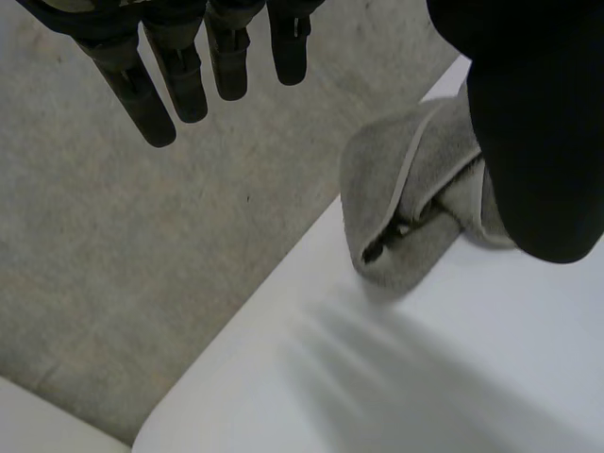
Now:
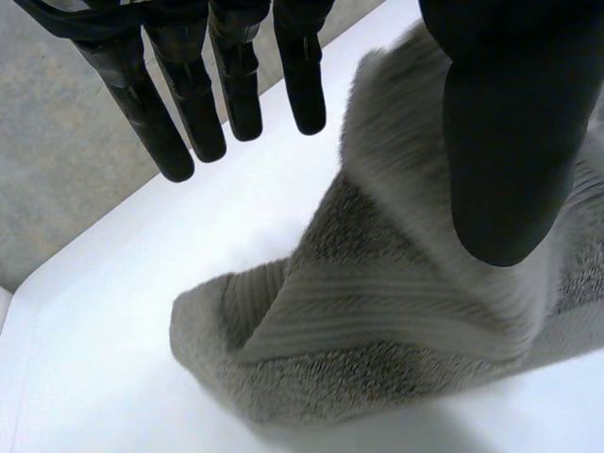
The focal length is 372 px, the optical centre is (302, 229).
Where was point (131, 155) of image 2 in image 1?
[241, 257]
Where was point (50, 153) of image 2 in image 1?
[159, 271]
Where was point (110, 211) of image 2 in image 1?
[226, 326]
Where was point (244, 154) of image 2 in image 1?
hidden
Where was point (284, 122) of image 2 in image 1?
hidden
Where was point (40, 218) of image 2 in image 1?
[153, 348]
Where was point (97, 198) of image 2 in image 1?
[210, 313]
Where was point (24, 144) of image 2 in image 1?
[132, 267]
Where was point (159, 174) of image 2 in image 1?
[272, 272]
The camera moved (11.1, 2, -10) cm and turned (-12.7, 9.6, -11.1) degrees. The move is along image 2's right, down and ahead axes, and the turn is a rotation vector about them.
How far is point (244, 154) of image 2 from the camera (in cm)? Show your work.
Same point in image 1: hidden, so can't triangulate
Depth by eye ≈ 50.9 cm
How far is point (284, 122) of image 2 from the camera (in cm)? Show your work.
Same point in image 1: hidden, so can't triangulate
Depth by eye ≈ 52.0 cm
